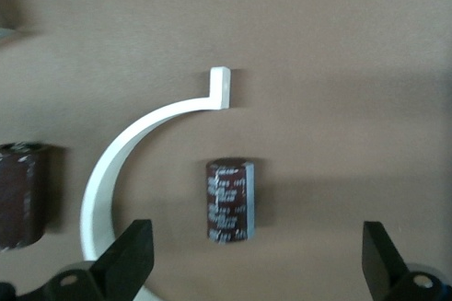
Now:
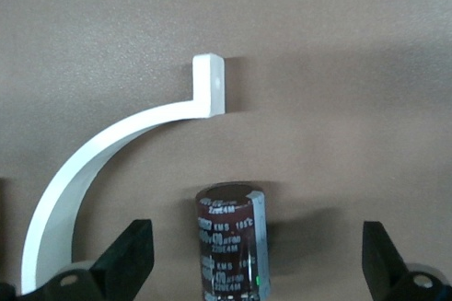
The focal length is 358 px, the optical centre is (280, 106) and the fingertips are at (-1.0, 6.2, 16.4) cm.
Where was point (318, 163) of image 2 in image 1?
[293, 147]
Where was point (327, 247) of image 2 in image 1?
[297, 206]
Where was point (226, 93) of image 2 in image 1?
[231, 94]
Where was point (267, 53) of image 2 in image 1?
[261, 68]
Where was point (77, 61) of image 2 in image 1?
[125, 65]
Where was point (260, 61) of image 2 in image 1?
[256, 72]
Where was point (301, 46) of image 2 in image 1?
[285, 64]
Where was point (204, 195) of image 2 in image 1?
[213, 163]
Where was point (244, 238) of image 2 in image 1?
[239, 192]
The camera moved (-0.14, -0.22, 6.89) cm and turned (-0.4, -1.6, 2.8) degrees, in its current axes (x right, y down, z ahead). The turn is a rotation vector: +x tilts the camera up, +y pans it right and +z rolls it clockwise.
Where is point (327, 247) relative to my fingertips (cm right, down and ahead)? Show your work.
Match in image 1: (297, 206)
Lens distortion: small
With the camera's turn undone = (297, 206) rotated by (0.4, 1.6, -2.8) degrees = (312, 202)
Disparity in y = 202 - 247 = -45 px
Pixels from centre = 202 - 106 = 96 px
Depth = (focal length * move down - pixels from centre * move ahead) / disparity = (358 * (-0.22) - 96 * 6.89) / (-45) = (-78.76 - 661.44) / (-45) = -740.2 / (-45) = 16.4 cm
Right of the camera = (x - centre x) * depth / focal length = (327 - 280) * 16.4 / 358 = 2.2 cm
Down from the camera = (y - centre y) * depth / focal length = (247 - 106) * 16.4 / 358 = 6.5 cm
From the fingertips = (right, down, depth) - fingertips = (2.2, 6.5, 16.4) - (-1.0, 6.2, 16.4) = (3.2, 0.3, 0.0) cm
Between the fingers? maybe
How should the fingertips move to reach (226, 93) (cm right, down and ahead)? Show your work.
Match in image 1: (231, 94)
Lens distortion: small, but the parallax is too slight for a reliable depth
Depth ~ 16.2 cm
Right of the camera = (x - centre x) * depth / focal length = (226 - 280) * 16.2 / 358 = -2.4 cm
Down from the camera = (y - centre y) * depth / focal length = (93 - 106) * 16.2 / 358 = -0.6 cm
From the fingertips = (right, down, depth) - fingertips = (-2.4, -0.6, 16.2) - (-1.0, 6.2, 16.4) = (-1.4, -6.8, -0.2) cm
Between the fingers? no
